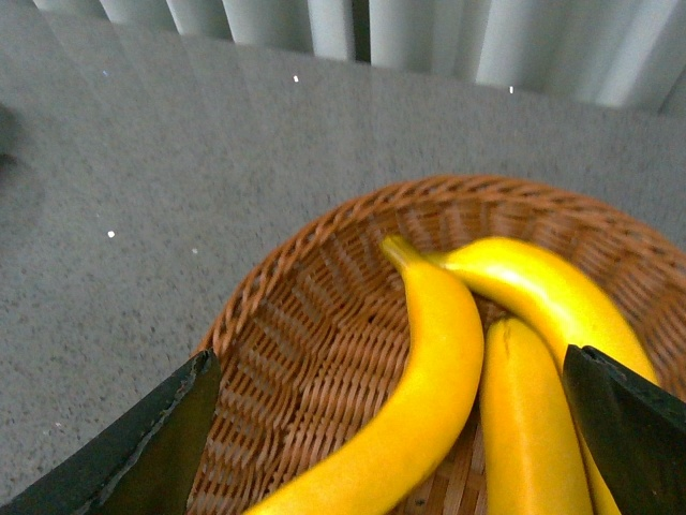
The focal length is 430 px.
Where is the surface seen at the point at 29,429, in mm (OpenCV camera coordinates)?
(-188, 100, 253)

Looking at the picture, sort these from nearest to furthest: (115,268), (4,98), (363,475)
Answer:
(363,475)
(115,268)
(4,98)

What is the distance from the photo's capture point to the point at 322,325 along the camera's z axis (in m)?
0.255

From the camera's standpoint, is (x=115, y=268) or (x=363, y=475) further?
(x=115, y=268)

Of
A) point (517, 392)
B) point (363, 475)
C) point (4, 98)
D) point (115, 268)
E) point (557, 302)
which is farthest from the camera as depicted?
point (4, 98)

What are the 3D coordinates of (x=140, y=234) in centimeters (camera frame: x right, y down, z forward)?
(-16.0, -2.2, 33.6)

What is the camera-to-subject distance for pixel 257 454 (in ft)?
0.716

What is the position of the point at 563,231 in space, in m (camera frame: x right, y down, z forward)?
(0.125, -0.018, 0.242)

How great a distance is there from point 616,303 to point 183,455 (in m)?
0.239

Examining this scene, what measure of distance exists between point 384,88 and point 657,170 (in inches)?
9.86

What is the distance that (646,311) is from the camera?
0.732ft

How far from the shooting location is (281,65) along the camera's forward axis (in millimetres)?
468

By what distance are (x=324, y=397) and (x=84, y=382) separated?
15.6 cm

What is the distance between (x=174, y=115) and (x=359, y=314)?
303 millimetres

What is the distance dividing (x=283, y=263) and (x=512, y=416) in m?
0.135

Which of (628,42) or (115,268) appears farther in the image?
(628,42)

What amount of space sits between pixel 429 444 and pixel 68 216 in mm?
339

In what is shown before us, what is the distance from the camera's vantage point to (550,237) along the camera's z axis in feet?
0.813

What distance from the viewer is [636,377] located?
84mm

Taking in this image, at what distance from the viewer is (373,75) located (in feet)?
1.457

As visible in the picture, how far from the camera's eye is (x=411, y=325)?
0.232 metres

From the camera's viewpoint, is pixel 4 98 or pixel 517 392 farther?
pixel 4 98

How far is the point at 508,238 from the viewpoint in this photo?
0.252 meters
